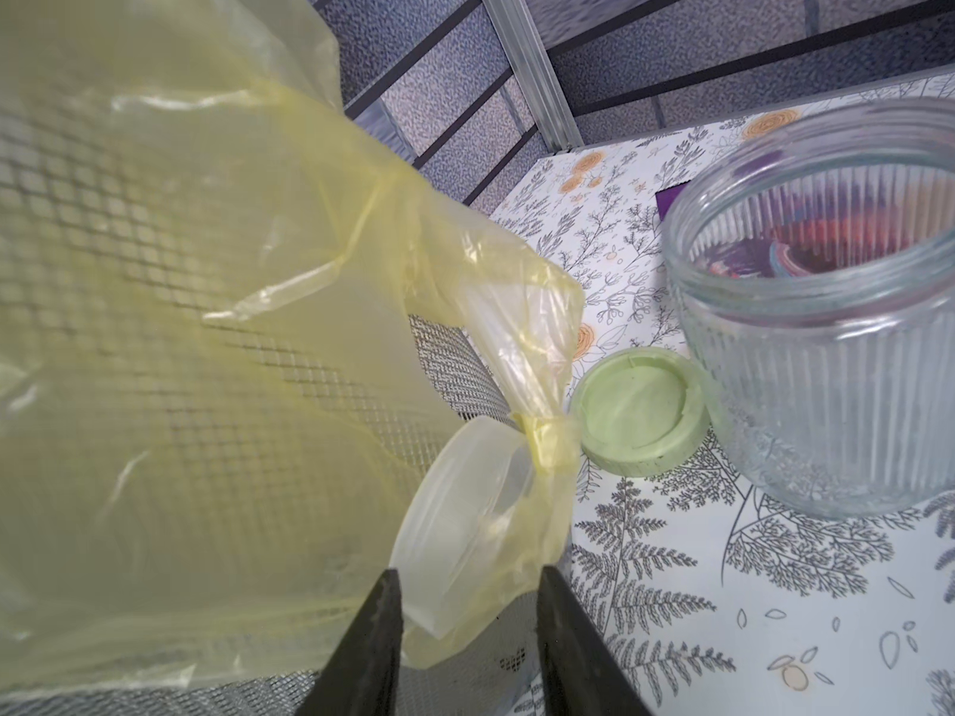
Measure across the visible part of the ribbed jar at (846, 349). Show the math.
Actual size: about 14.3 cm
Opposite edges: (846, 107), (846, 517)
Apparent size = 517 - 107 = 410 px
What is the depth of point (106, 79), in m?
0.07
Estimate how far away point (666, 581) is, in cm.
19.1
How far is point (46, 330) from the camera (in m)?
0.06
